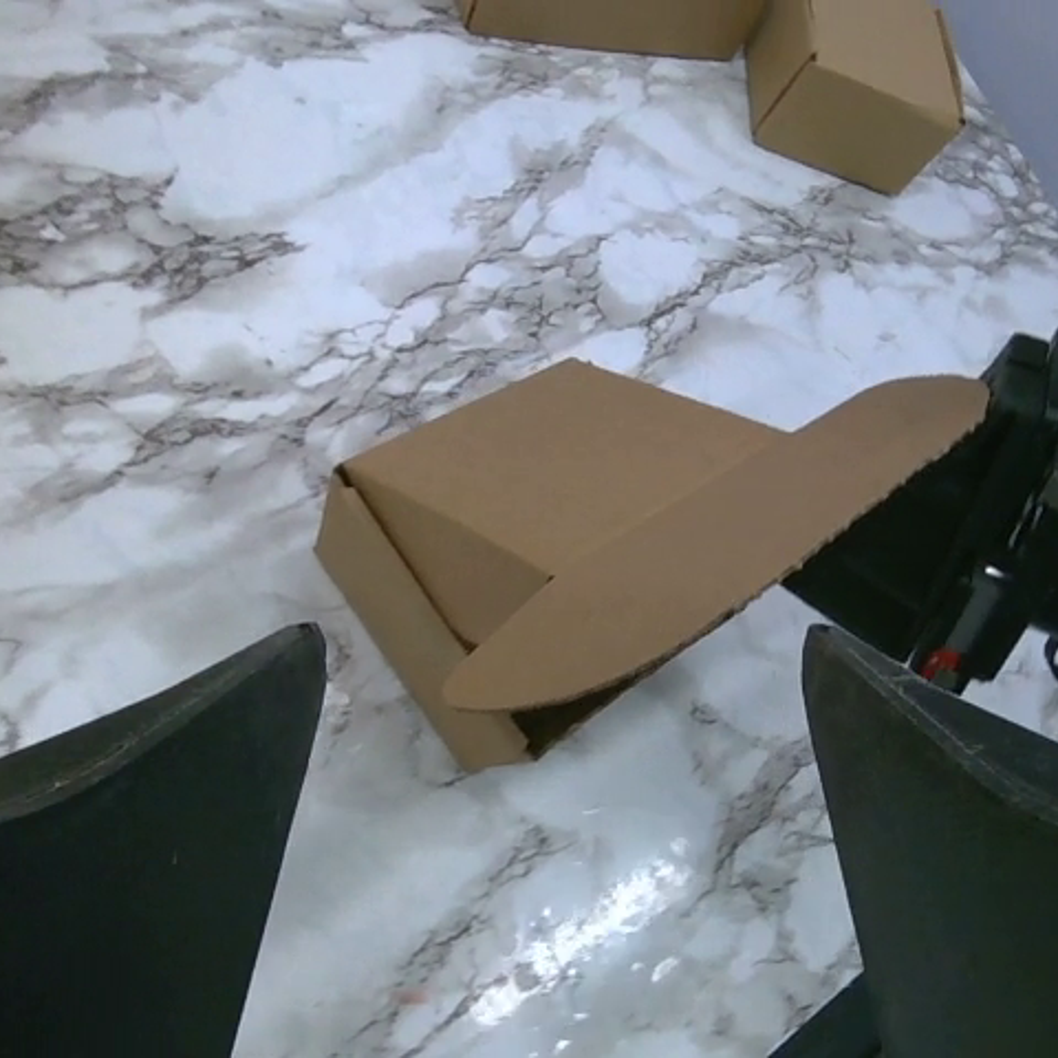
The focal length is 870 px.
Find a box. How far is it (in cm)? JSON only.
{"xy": [851, 78], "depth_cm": 47.8}
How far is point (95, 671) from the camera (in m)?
0.28
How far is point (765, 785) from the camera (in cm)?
36.7
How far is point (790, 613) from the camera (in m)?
0.41
